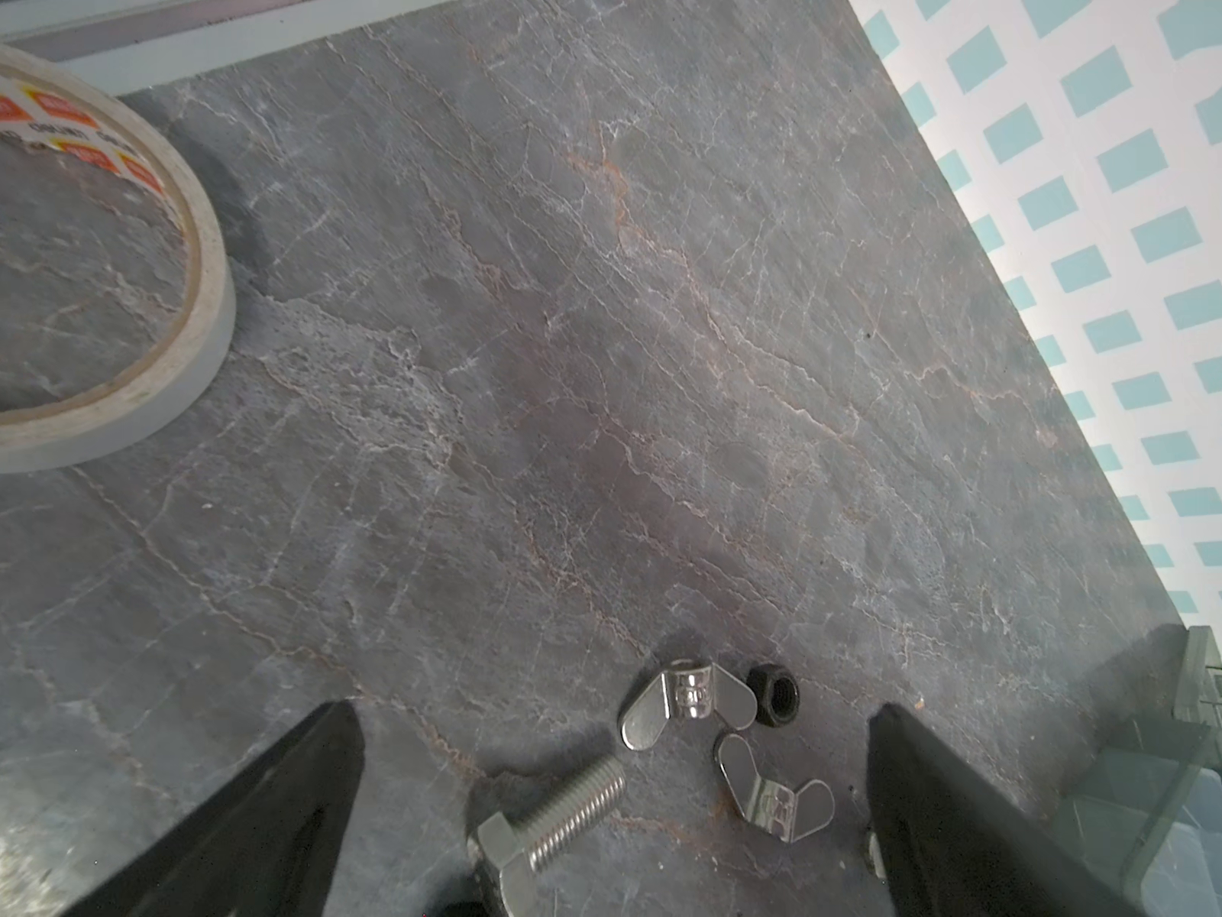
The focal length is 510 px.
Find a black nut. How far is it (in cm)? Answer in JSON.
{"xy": [773, 682], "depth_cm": 21.4}
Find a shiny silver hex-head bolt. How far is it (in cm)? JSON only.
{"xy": [518, 848], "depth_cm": 14.5}
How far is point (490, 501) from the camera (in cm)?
18.0
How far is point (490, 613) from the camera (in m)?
0.17
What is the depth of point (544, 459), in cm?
19.4
